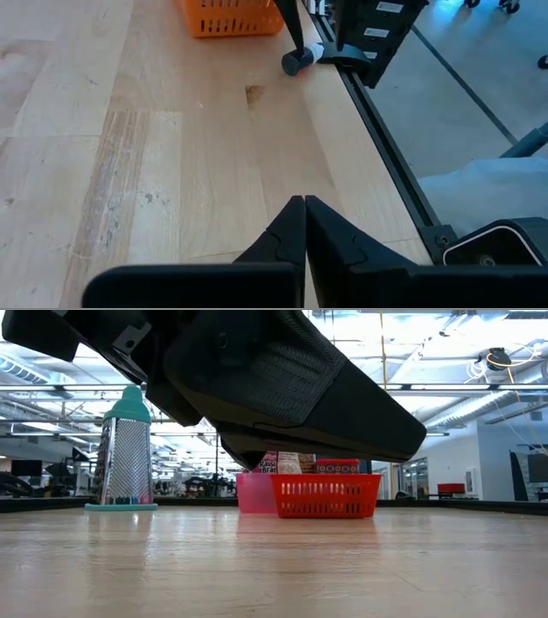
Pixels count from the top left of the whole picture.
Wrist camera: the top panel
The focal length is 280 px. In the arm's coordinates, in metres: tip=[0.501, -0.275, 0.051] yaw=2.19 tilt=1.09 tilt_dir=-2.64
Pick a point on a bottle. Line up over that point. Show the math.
Bottle: pixel (299, 59)
Spot straight below the gripper: (275, 253)
Error right in the image ≈ 0.015 m
Error up in the image ≈ 0.160 m
Image right, in the arm's axes = (cos(yaw), sin(yaw)) = (cos(2.19), sin(2.19)) = (-0.580, 0.814)
Image up, in the arm's axes = (-sin(yaw), cos(yaw)) = (-0.814, -0.580)
Move = error right * image right + error up * image up = 0.015 * (-0.580, 0.814) + 0.160 * (-0.814, -0.580) = (-0.139, -0.081) m
Goal = tip + move = (0.501, -0.275) + (-0.139, -0.081) = (0.362, -0.356) m
Length of the move = sqrt((-0.139)^2 + (-0.081)^2) = 0.161 m
Lined up before the move (within 0.02 m)? 0.161 >= 0.02, so no
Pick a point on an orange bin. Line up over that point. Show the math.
Orange bin: pixel (229, 17)
Spot straight below the gripper: (275, 253)
Error right in the image ≈ -0.049 m
Error up in the image ≈ 0.195 m
Image right, in the arm's axes = (cos(yaw), sin(yaw)) = (cos(2.19), sin(2.19)) = (-0.580, 0.814)
Image up, in the arm's axes = (-sin(yaw), cos(yaw)) = (-0.814, -0.580)
Move = error right * image right + error up * image up = -0.049 * (-0.580, 0.814) + 0.195 * (-0.814, -0.580) = (-0.130, -0.153) m
Goal = tip + move = (0.501, -0.275) + (-0.130, -0.153) = (0.371, -0.428) m
Length of the move = sqrt((-0.130)^2 + (-0.153)^2) = 0.201 m
Lined up before the move (within 0.02 m)? 0.201 >= 0.02, so no
